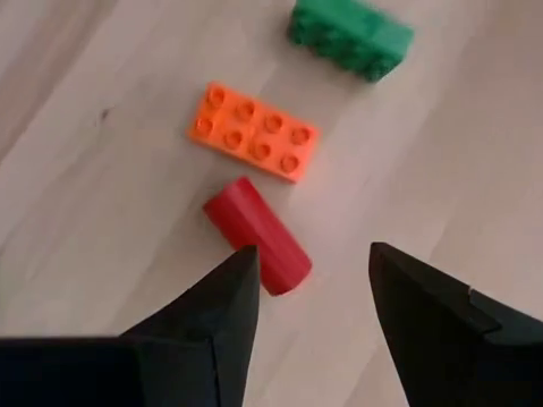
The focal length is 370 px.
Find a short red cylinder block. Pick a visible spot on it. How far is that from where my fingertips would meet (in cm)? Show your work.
Where the fingertips would meet: at (312, 266), depth ≈ 10.9 cm
Short red cylinder block: at (254, 236), depth ≈ 18.6 cm
Forward = object depth - fingertip depth = 18.6 - 10.9 = 7.7 cm
Right of the fingertips ≈ -2.2 cm
Down from the fingertips ≈ -0.2 cm
Total distance = √(forward² + right² + down²) = √(7.7² + (-2.2)² + (-0.2)²) = 8.0 cm
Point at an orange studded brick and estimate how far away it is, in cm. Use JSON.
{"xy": [254, 129], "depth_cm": 19.4}
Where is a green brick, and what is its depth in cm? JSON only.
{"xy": [351, 36], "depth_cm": 19.1}
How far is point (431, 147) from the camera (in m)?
0.229
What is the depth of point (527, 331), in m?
0.060
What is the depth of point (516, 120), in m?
0.238
